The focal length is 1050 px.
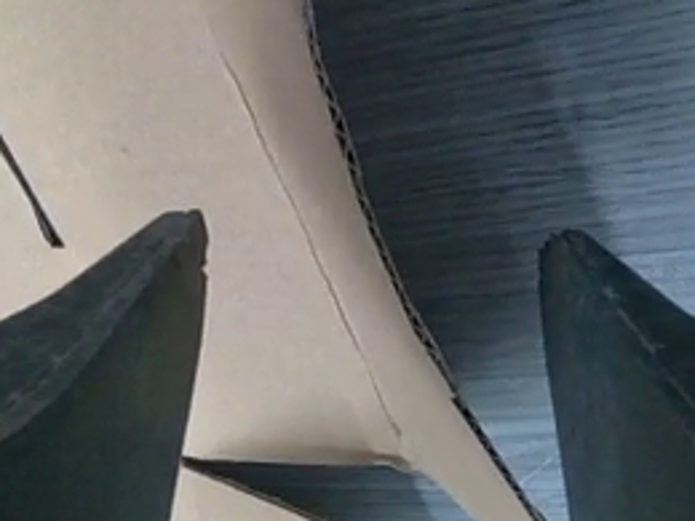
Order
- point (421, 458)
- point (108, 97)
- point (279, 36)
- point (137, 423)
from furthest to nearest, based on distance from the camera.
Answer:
point (421, 458), point (108, 97), point (279, 36), point (137, 423)

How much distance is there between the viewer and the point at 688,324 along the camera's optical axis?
105 mm

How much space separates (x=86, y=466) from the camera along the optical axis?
3.92 inches

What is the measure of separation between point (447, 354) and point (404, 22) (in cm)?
7.0

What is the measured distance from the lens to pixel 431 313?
0.661ft

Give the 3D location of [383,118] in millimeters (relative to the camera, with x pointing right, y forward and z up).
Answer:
(6, 178, 24)

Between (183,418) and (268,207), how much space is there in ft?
0.203

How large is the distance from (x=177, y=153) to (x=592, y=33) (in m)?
0.083

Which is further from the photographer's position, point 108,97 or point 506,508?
point 506,508

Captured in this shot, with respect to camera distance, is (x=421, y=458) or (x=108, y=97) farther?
(x=421, y=458)

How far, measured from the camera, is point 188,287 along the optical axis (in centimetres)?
14.5

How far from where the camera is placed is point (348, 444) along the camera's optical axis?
0.229 meters

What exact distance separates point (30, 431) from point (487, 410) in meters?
0.140

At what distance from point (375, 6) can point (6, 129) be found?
0.087 meters

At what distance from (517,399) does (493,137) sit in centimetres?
5.9

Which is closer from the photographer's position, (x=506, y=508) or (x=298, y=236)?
(x=298, y=236)

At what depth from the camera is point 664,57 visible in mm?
154

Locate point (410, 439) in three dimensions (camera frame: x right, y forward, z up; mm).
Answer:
(13, 221, -36)

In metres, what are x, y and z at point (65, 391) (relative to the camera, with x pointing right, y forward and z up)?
(-0.024, 0.091, -0.011)

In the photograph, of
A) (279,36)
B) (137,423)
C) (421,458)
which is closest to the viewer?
(137,423)

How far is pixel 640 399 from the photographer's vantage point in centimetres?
9.6

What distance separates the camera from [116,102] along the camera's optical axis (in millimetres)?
196

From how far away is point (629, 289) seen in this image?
4.53 inches
